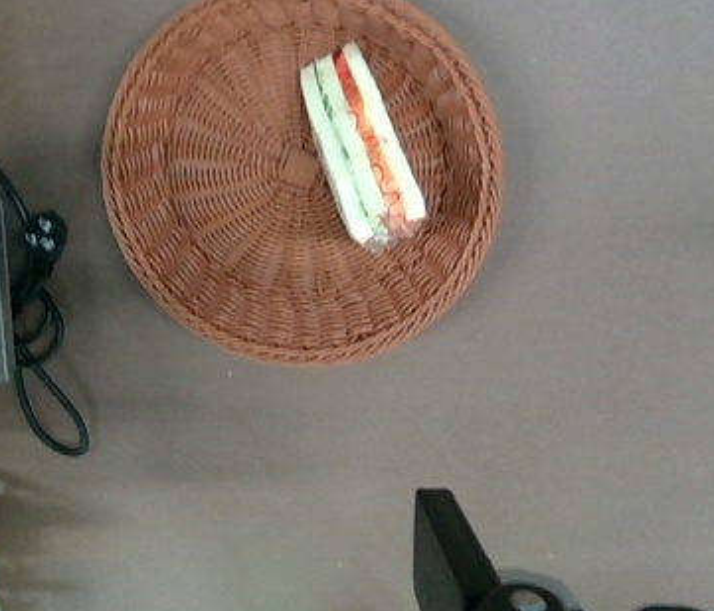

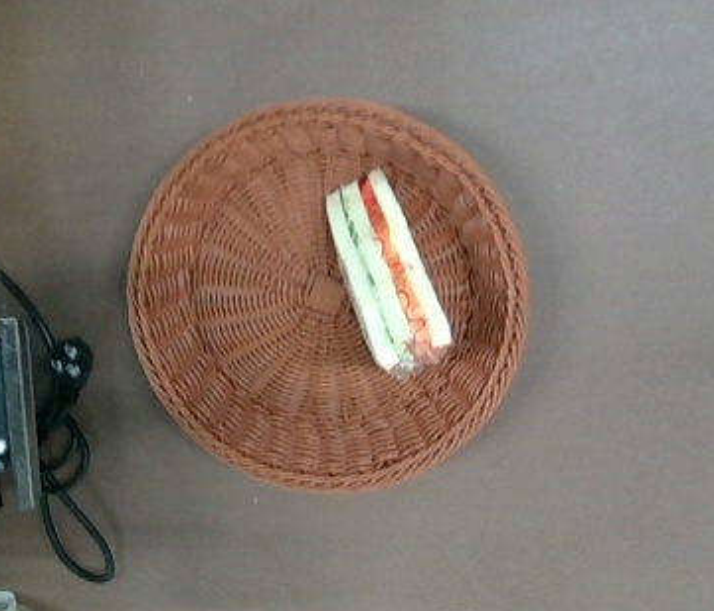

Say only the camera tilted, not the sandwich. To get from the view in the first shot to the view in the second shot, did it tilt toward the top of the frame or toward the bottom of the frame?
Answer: toward the top of the frame
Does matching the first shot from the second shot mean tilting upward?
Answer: no
